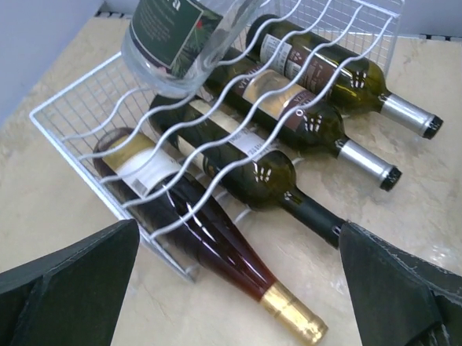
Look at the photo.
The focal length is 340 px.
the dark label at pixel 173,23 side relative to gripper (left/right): left
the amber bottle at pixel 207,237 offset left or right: left by 40 mm
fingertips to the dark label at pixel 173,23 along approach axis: 206 mm
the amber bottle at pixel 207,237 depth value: 343 mm
